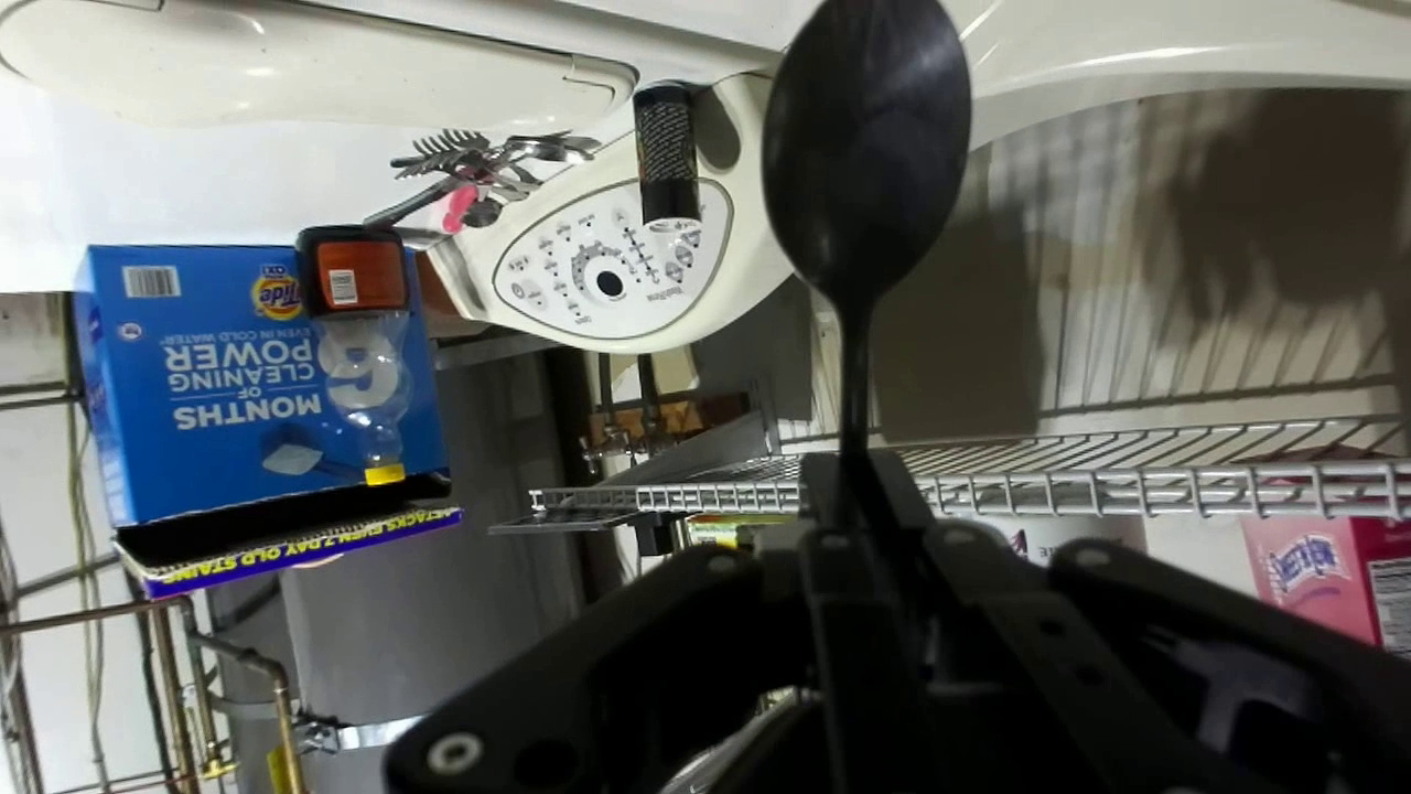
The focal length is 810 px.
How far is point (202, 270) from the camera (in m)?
0.75
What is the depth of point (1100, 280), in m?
0.74
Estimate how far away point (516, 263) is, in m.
0.80
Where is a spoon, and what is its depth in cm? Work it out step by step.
Position in the image: (869, 100)
Endpoints: (774, 232), (939, 232)
Size in pixels = 939 - 774 = 165 px
True size ≈ 3.2 cm
Depth = focal length · true size / size in pixels = 810 · 3.2 / 165 = 15.7 cm
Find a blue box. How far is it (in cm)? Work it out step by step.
Position in the image: (223, 431)
Endpoints: (197, 247), (240, 504)
Size in pixels = √((240 - 197)² + (504 - 247)²) = 261 px
True size ≈ 24.3 cm
Depth = focal length · true size / size in pixels = 810 · 24.3 / 261 = 75.4 cm
